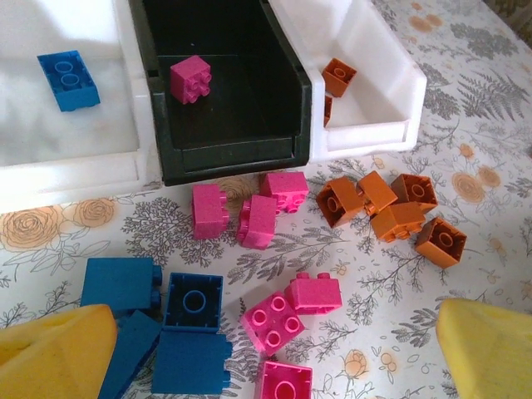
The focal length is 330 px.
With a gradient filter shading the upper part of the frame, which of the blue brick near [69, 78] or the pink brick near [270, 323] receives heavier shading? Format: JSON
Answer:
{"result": "the blue brick"}
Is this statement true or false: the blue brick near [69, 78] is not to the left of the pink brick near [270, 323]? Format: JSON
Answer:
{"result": "false"}
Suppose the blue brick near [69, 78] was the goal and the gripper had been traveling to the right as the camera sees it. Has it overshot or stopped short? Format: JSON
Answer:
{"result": "overshot"}
